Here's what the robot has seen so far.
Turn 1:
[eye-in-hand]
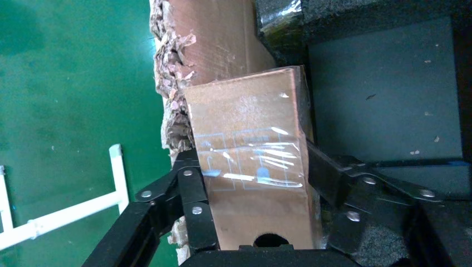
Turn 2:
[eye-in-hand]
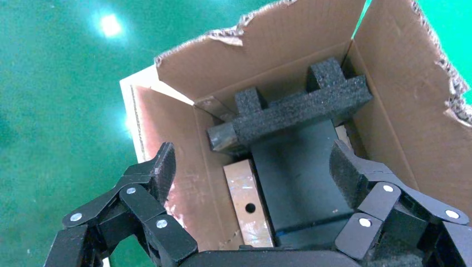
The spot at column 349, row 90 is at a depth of 26 cm.
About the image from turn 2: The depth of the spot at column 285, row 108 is 27 cm.
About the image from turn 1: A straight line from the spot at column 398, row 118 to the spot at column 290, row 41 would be 18 cm long.
